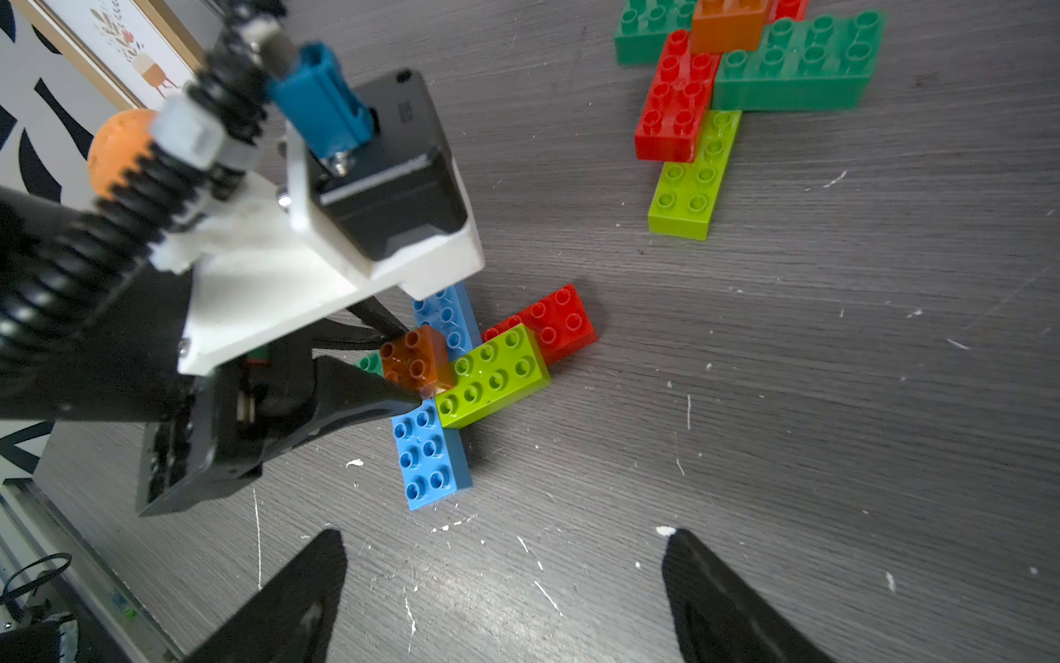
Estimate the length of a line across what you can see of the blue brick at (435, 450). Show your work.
Physical span ≈ 3.5 cm
Endpoints: (399, 459), (462, 444)
Apparent span = √((462 − 399)² + (459 − 444)²) = 65 px
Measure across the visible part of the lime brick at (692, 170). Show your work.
Physical span ≈ 3.0 cm
Endpoints: (666, 163), (721, 179)
Apparent span = √((721 − 666)² + (179 − 163)²) = 57 px
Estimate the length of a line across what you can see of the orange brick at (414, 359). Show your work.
Physical span ≈ 3.4 cm
Endpoints: (404, 335), (431, 397)
Apparent span = √((431 − 404)² + (397 − 335)²) = 68 px
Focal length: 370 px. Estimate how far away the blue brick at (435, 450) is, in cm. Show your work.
Distance = focal length × physical span ÷ apparent span = 370 × 3.5 ÷ 65 = 19.9 cm
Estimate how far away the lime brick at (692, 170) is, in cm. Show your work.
Distance = focal length × physical span ÷ apparent span = 370 × 3.0 ÷ 57 = 19.5 cm
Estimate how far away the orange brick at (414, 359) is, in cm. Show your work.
Distance = focal length × physical span ÷ apparent span = 370 × 3.4 ÷ 68 = 18.5 cm
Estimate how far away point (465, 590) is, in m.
0.219
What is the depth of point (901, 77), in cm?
19.2
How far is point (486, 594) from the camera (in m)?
0.214
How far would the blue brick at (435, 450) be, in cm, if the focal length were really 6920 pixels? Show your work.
Distance = focal length × physical span ÷ apparent span = 6920 × 3.5 ÷ 65 = 372.6 cm
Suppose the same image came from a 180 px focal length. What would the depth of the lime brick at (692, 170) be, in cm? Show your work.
Distance = focal length × physical span ÷ apparent span = 180 × 3.0 ÷ 57 = 9.5 cm
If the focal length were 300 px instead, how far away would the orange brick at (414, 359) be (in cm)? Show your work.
Distance = focal length × physical span ÷ apparent span = 300 × 3.4 ÷ 68 = 15.0 cm
